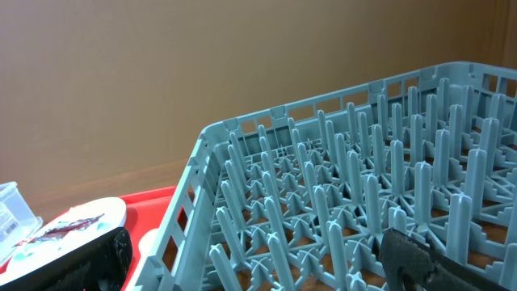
Which way, and how far, should the hand shift sideways to be centered on the rack at pixel (355, 201)? In centimetres, please.
12.7 to the right

How far does the arm still need to advance before the fingertips are even with the rack at pixel (355, 201)? In centimetres, please. Number only.
20.8

